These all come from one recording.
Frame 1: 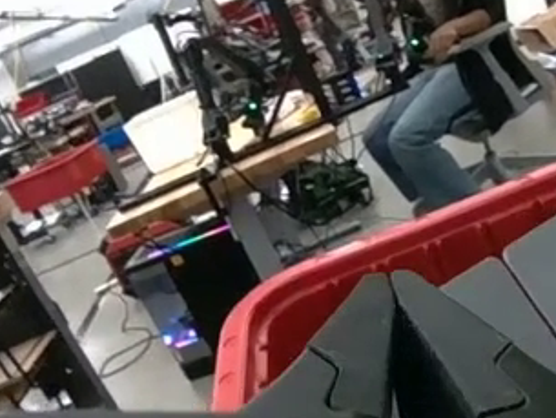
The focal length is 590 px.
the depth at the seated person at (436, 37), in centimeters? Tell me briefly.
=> 224.7 cm or so.
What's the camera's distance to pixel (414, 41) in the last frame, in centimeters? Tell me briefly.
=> I'd estimate 238.0 cm.
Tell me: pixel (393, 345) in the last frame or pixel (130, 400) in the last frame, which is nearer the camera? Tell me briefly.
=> Pixel (393, 345) in the last frame is the nearer one.
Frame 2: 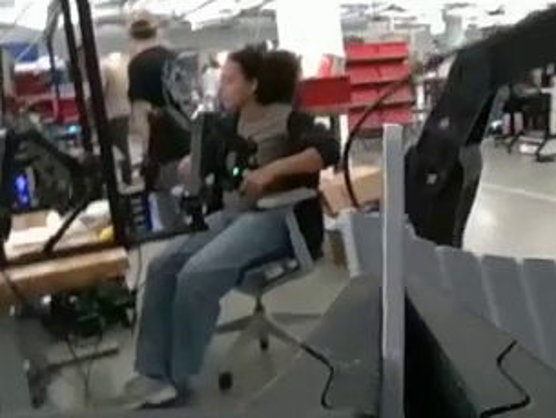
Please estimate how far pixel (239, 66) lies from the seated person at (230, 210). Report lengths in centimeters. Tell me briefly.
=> roughly 52.9 cm
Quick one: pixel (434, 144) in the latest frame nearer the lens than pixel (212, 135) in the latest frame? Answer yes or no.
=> yes
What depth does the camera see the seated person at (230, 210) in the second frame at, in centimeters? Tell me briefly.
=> Roughly 223.3 cm.
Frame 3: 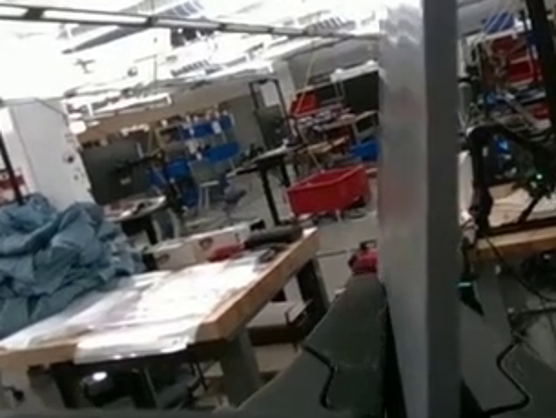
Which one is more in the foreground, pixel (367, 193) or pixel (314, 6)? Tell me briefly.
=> It looks like pixel (367, 193) is nearer.
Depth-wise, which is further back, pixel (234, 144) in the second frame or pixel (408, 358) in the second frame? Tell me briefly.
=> Pixel (234, 144) in the second frame, I'd say.
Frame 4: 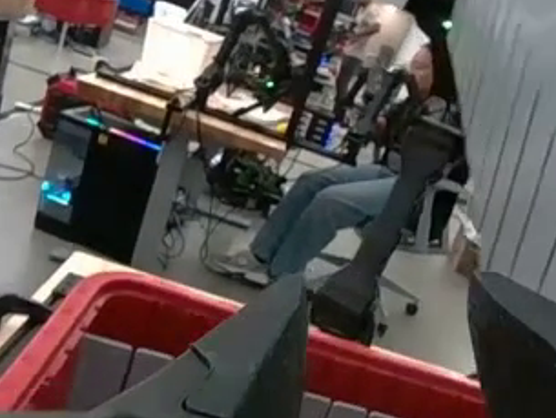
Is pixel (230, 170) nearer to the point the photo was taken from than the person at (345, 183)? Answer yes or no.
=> no
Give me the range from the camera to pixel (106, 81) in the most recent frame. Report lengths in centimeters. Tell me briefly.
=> I'd say 225.2 cm.
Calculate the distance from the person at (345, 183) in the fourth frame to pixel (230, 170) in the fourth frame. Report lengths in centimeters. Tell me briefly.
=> 104.4 cm or so.
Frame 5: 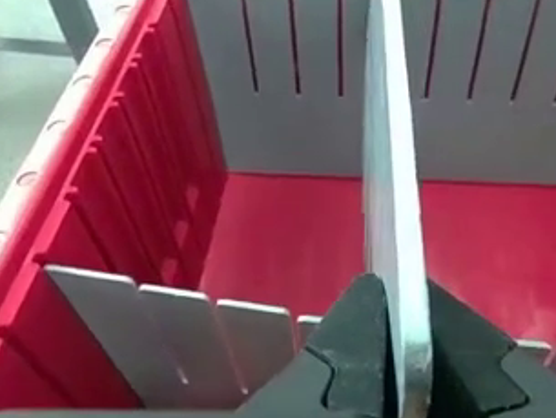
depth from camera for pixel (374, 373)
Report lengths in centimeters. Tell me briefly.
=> About 6.6 cm from the camera.
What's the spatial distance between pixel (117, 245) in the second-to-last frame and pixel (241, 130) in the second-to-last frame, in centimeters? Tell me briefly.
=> Best guess: 81.0 cm.
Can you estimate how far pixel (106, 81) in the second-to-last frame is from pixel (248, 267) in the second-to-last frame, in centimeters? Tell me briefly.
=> 110.3 cm
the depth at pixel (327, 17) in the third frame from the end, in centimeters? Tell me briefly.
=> Roughly 529.5 cm from the viewpoint.
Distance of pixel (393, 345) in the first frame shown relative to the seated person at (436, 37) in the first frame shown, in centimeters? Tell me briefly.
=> Close to 235.6 cm.
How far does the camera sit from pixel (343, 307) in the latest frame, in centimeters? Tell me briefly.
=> It's roughly 8.6 cm from the lens.
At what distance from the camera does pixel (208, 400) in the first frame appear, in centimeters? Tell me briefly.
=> Estimated at 225.9 cm.
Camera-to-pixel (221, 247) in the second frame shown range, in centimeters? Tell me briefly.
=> 227.1 cm.
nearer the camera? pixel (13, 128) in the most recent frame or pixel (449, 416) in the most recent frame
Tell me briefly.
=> The nearer one is pixel (449, 416) in the most recent frame.
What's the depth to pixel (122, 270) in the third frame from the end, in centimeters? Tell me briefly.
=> 197.2 cm, roughly.
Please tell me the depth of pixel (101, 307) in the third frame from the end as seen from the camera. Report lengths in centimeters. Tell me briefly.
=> About 174.7 cm.
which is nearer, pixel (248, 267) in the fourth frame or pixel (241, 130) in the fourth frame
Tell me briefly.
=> pixel (241, 130) in the fourth frame
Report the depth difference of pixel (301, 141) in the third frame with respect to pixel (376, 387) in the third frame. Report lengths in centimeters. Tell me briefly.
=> Around 529.0 cm deeper.
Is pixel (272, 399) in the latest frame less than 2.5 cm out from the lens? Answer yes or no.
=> no
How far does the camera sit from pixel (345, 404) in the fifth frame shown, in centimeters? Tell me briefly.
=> Around 6.0 cm.
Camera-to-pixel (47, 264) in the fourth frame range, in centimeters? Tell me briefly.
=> Looks like 242.7 cm.
